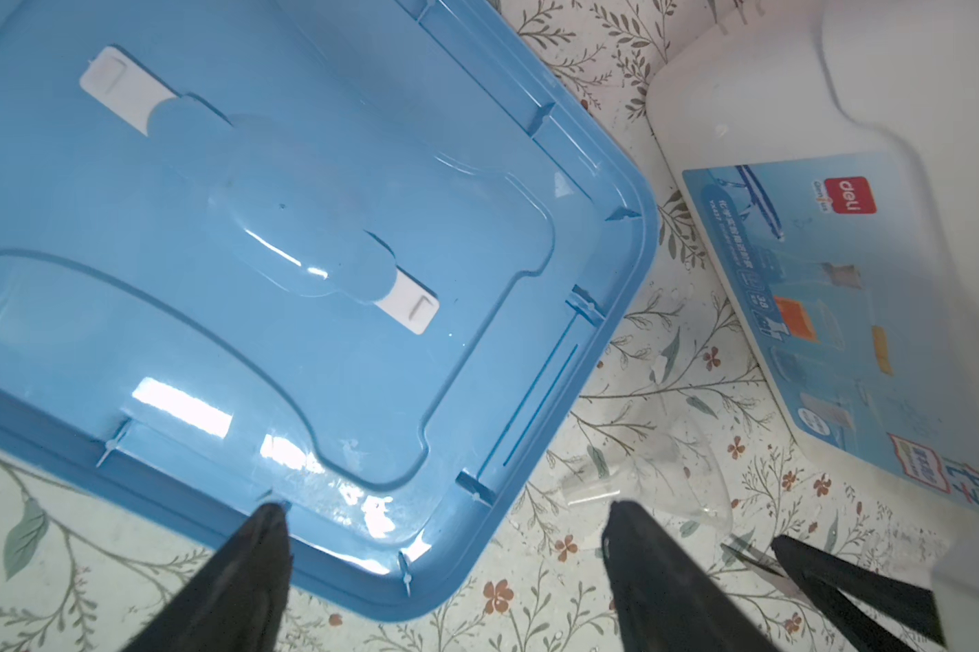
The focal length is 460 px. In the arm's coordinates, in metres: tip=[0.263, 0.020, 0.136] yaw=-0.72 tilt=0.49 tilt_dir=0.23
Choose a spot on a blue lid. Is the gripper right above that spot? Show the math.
Blue lid: at (247, 239)
Where the gripper would land: (366, 361)
Gap right in the picture ≈ -0.049 m
Gap up in the picture ≈ 0.054 m
Picture right, in the arm's axes = (cos(yaw), sin(yaw)) = (cos(-0.72), sin(-0.72)) = (0.752, -0.659)
Picture up, in the arm's axes = (-sin(yaw), cos(yaw)) = (0.659, 0.752)
Move = gap right · picture right + gap up · picture up = -0.049 · (0.752, -0.659) + 0.054 · (0.659, 0.752) = (-0.001, 0.073) m
Target = tip + move = (0.263, 0.020) + (-0.001, 0.073) = (0.262, 0.093) m
Length of the move = √((-0.001)² + 0.073²) = 0.073 m
Lined up (within 0.02 m)? 0.073 ≥ 0.02, so no
